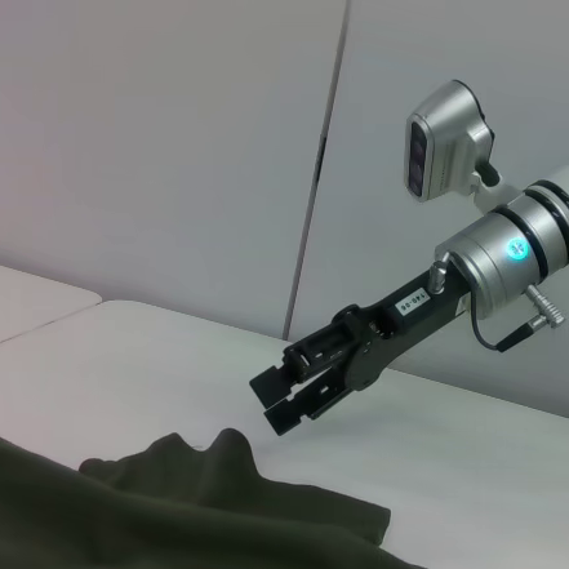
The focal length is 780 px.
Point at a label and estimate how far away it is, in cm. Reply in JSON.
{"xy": [418, 297], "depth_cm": 51.0}
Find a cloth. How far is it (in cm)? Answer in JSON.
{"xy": [174, 529], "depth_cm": 39.0}
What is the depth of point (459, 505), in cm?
52.2
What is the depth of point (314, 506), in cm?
46.4
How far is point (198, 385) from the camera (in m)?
0.628
